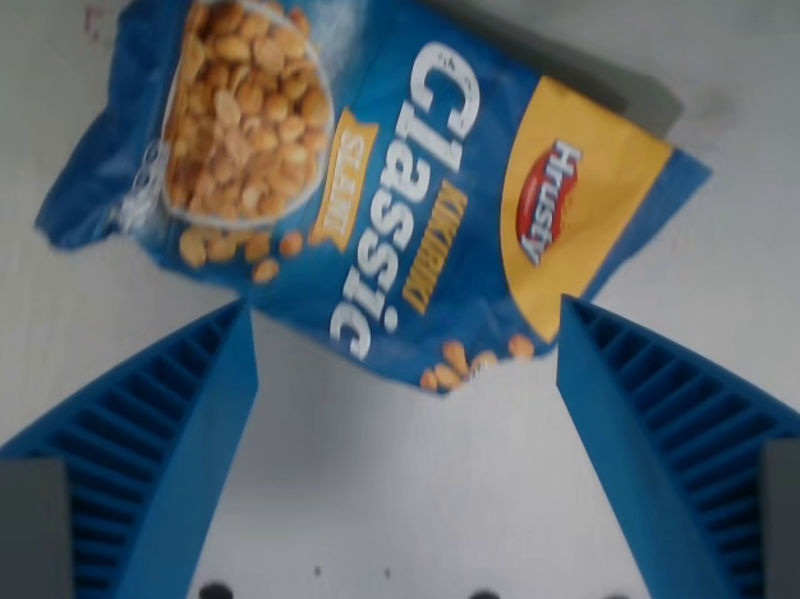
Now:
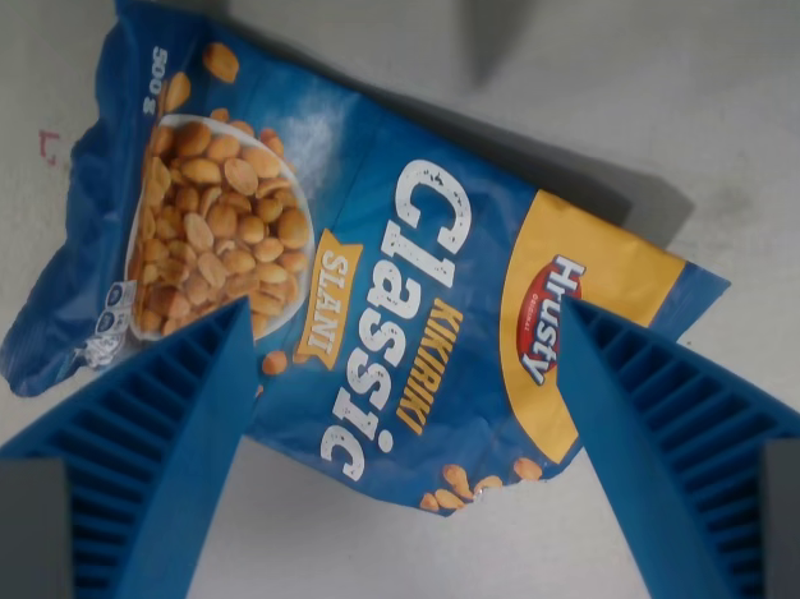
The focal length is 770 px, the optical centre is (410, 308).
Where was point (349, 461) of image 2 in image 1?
[356, 338]
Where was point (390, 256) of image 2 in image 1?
[403, 137]
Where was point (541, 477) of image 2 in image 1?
[532, 354]
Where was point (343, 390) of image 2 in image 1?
[353, 269]
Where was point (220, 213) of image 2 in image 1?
[248, 91]
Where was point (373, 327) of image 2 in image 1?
[384, 208]
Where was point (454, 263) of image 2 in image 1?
[462, 147]
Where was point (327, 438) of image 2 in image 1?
[337, 316]
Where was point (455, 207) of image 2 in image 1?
[465, 91]
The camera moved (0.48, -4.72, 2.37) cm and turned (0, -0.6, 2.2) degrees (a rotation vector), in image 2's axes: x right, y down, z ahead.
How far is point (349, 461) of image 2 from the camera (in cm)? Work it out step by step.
Same point in image 1: (356, 338)
Lens distortion: small
Without the rotation = (356, 338) rotated by (0, 0.6, -2.2) degrees = (365, 340)
Parallax in y = 340 − 461 = -121 px
Pixels from centre = 340 − 308 = 32 px
Depth = (focal length × move down − pixels from centre × move ahead) / parallax = (770 × (-4.72) − 32 × 2.37) / (-121) = (-3634.4 − 75.84) / (-121) = -3710.24 / (-121) = 30.7 cm
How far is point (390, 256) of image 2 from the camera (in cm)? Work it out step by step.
Same point in image 1: (403, 137)
Lens distortion: small
Without the rotation = (403, 137) rotated by (0, 0.6, -2.2) degrees = (405, 137)
Parallax in y = 137 − 256 = -119 px
Pixels from centre = 137 − 308 = -171 px
Depth = (focal length × move down − pixels from centre × move ahead) / parallax = (770 × (-4.72) − (-171) × 2.37) / (-119) = (-3634.4 − (-405.27)) / (-119) = -3229.13 / (-119) = 27.1 cm
